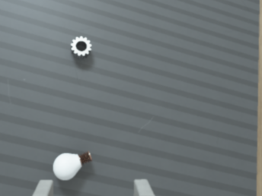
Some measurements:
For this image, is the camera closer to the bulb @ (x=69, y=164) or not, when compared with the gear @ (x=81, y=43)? Yes
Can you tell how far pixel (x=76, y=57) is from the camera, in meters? About 0.278 meters from the camera.
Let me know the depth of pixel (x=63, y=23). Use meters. 0.278 meters or so.
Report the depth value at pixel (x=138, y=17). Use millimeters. Roughly 318 millimeters.
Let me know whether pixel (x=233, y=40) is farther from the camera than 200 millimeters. Yes
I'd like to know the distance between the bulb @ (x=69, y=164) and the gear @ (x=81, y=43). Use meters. Just about 0.158 meters.
